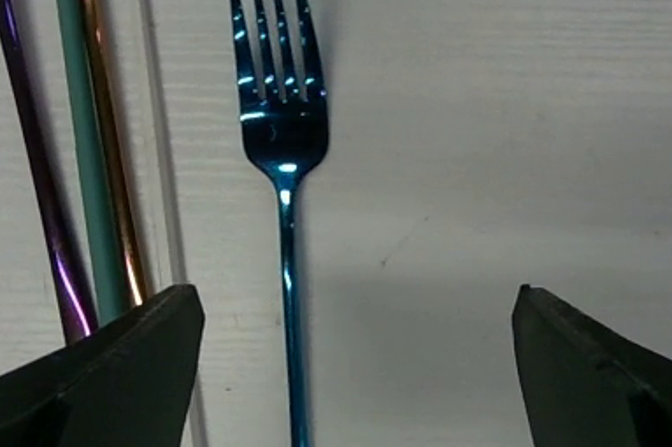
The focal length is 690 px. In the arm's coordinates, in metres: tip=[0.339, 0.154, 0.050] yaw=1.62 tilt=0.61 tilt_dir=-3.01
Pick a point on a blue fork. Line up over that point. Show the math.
Blue fork: at (286, 297)
Where the gripper would land: (366, 240)
Error right in the picture ≈ -0.022 m
Error up in the picture ≈ -0.015 m
Picture right, in the arm's axes = (cos(yaw), sin(yaw)) = (cos(1.62), sin(1.62)) = (-0.049, 0.999)
Picture up, in the arm's axes = (-sin(yaw), cos(yaw)) = (-0.999, -0.049)
Move = error right × picture right + error up × picture up = -0.022 × (-0.049, 0.999) + (-0.015) × (-0.999, -0.049) = (0.016, -0.021) m
New position = tip + move = (0.339, 0.154) + (0.016, -0.021) = (0.355, 0.133) m
Distance to move = √(0.016² + (-0.021)²) = 0.026 m
Lined up before the move (within 0.02 m)? 0.026 ≥ 0.02, so no
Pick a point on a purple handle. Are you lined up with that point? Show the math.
Purple handle: at (18, 86)
Where the gripper would land: (366, 240)
Error right in the picture ≈ -0.093 m
Error up in the picture ≈ 0.045 m
Picture right, in the arm's axes = (cos(yaw), sin(yaw)) = (cos(1.62), sin(1.62)) = (-0.049, 0.999)
Picture up, in the arm's axes = (-sin(yaw), cos(yaw)) = (-0.999, -0.049)
Move = error right × picture right + error up × picture up = -0.093 × (-0.049, 0.999) + 0.045 × (-0.999, -0.049) = (-0.040, -0.095) m
New position = tip + move = (0.339, 0.154) + (-0.040, -0.095) = (0.299, 0.059) m
Distance to move = √((-0.040)² + (-0.095)²) = 0.103 m
Lined up (within 0.02 m)? 0.103 ≥ 0.02, so no
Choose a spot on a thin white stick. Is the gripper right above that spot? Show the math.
Thin white stick: at (151, 139)
Where the gripper would land: (366, 240)
Error right in the picture ≈ -0.059 m
Error up in the picture ≈ 0.029 m
Picture right, in the arm's axes = (cos(yaw), sin(yaw)) = (cos(1.62), sin(1.62)) = (-0.049, 0.999)
Picture up, in the arm's axes = (-sin(yaw), cos(yaw)) = (-0.999, -0.049)
Move = error right × picture right + error up × picture up = -0.059 × (-0.049, 0.999) + 0.029 × (-0.999, -0.049) = (-0.026, -0.060) m
New position = tip + move = (0.339, 0.154) + (-0.026, -0.060) = (0.313, 0.094) m
Distance to move = √((-0.026)² + (-0.060)²) = 0.065 m
Lined up (within 0.02 m)? 0.065 ≥ 0.02, so no
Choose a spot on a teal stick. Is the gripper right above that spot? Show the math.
Teal stick: at (71, 51)
Where the gripper would land: (366, 240)
Error right in the picture ≈ -0.076 m
Error up in the picture ≈ 0.053 m
Picture right, in the arm's axes = (cos(yaw), sin(yaw)) = (cos(1.62), sin(1.62)) = (-0.049, 0.999)
Picture up, in the arm's axes = (-sin(yaw), cos(yaw)) = (-0.999, -0.049)
Move = error right × picture right + error up × picture up = -0.076 × (-0.049, 0.999) + 0.053 × (-0.999, -0.049) = (-0.049, -0.079) m
New position = tip + move = (0.339, 0.154) + (-0.049, -0.079) = (0.290, 0.075) m
Distance to move = √((-0.049)² + (-0.079)²) = 0.093 m
Lined up (within 0.02 m)? 0.093 ≥ 0.02, so no
